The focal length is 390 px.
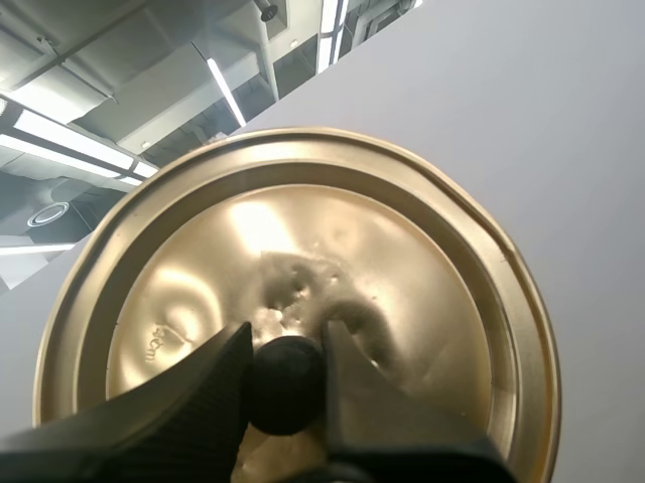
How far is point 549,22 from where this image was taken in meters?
0.40

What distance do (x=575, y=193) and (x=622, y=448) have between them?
29.0cm

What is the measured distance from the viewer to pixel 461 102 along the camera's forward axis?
1.266 ft

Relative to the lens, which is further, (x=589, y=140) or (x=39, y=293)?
(x=589, y=140)

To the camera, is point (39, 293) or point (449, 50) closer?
point (39, 293)

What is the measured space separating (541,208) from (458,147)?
0.11 meters

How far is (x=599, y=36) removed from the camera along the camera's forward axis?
398 mm

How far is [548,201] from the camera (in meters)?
0.40

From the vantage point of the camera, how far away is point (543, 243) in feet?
1.34

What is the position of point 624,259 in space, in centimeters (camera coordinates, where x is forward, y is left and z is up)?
(42.2, -32.1, -2.2)

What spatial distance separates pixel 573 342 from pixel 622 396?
8.6 centimetres

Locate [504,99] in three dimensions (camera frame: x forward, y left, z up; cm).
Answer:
(39.0, -17.6, 14.1)

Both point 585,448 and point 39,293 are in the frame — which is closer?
point 39,293

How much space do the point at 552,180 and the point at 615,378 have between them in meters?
0.23

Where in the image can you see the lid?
(402,252)

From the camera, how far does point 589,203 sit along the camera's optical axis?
41.2 cm

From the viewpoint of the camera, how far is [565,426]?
0.42m

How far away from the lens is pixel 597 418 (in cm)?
42.8
